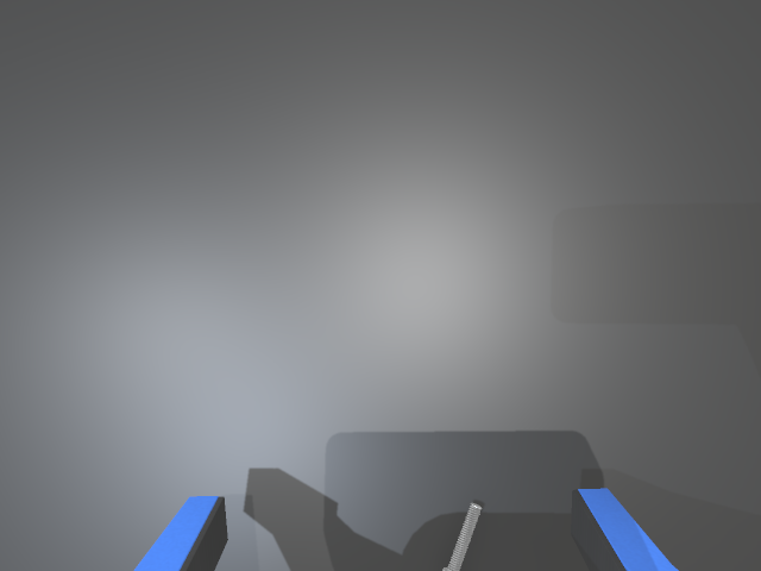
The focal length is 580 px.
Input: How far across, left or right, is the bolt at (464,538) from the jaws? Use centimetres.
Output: right by 1.6 centimetres
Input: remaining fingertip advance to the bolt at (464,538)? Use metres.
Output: 0.008 metres
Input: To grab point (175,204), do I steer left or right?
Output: left
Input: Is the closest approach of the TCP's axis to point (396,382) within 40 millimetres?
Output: yes
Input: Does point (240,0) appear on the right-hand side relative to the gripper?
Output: no
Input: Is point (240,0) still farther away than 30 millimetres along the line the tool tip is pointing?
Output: yes
